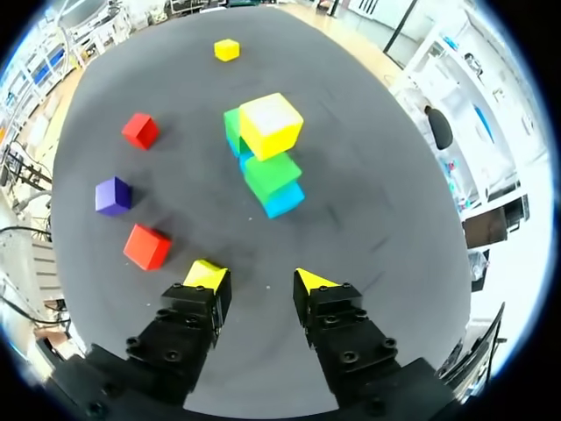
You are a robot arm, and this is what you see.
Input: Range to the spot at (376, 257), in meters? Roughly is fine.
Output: 0.18 m
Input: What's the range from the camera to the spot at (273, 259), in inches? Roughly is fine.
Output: 7 in
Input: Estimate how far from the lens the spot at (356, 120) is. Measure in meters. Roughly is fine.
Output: 0.23 m
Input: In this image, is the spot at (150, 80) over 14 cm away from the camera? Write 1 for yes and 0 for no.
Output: 1
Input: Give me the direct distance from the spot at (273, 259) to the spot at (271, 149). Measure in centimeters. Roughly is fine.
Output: 10 cm
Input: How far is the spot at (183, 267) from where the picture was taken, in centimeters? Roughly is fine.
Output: 16 cm
